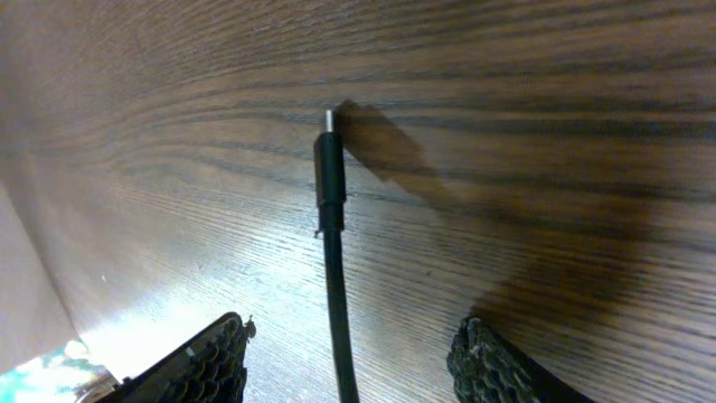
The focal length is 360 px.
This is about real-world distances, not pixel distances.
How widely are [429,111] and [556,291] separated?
0.158 ft

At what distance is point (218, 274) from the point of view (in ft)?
0.61

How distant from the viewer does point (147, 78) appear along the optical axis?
0.544 ft

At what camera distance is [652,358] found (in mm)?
70

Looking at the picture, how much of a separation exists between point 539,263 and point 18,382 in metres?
2.80

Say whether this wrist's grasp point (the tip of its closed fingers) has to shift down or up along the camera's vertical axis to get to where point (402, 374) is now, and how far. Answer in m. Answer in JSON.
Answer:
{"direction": "down", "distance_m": 0.023}

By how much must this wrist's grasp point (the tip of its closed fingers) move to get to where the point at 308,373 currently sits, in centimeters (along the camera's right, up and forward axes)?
(-2.1, -4.2, 6.6)

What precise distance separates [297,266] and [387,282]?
42mm

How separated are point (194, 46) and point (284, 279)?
95 mm

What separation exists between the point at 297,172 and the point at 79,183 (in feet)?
0.94

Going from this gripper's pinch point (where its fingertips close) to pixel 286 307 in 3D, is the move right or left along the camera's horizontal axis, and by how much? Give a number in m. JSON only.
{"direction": "left", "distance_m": 0.028}

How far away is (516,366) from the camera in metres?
0.07

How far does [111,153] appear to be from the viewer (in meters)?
0.23

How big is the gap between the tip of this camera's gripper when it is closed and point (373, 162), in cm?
4.5

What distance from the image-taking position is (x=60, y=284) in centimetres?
62.3

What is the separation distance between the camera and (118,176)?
237 mm

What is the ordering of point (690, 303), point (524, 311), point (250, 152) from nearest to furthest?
point (690, 303), point (524, 311), point (250, 152)

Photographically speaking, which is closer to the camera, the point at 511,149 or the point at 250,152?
the point at 511,149

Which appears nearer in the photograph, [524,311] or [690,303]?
[690,303]

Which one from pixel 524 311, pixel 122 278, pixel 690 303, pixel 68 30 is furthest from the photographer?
pixel 122 278

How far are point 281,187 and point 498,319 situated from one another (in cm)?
8.0

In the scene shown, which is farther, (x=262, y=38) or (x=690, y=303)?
(x=262, y=38)

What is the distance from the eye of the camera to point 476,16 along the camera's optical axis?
7.0 cm

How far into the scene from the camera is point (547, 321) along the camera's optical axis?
0.08 m

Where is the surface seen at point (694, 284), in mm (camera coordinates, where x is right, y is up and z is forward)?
(59, -15, 62)

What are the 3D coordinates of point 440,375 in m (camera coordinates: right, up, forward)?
(0.026, -0.053, 0.109)

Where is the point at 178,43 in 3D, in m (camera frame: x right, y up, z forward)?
(-0.068, 0.061, 0.139)
